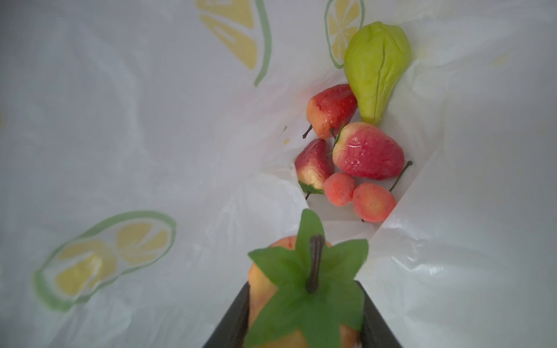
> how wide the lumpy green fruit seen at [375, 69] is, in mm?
approx. 62 mm
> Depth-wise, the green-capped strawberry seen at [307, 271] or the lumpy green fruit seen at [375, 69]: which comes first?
the green-capped strawberry
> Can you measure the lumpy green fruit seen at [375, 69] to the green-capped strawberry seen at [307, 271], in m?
approx. 0.196 m
